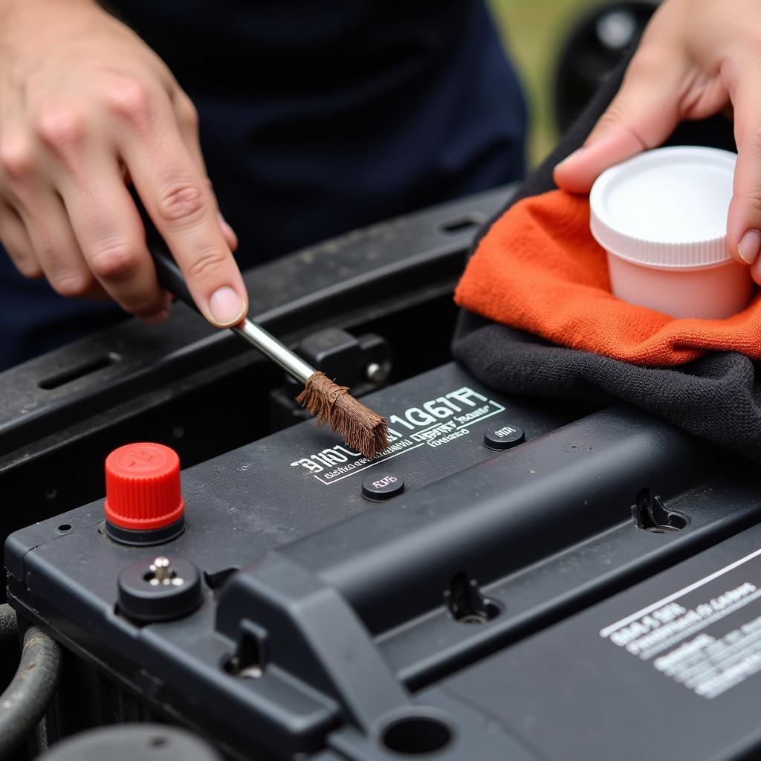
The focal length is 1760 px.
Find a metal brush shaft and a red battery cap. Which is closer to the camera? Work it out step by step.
Metal brush shaft: pixel (242, 330), depth ≈ 67.4 cm
Red battery cap: pixel (143, 487), depth ≈ 56.4 cm
Comparison: 56.4 < 67.4
Closer to the camera: red battery cap
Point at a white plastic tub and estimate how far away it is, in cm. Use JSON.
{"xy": [670, 232], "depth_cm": 63.4}
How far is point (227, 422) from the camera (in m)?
0.715
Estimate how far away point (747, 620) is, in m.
0.544
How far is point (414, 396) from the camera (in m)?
0.656
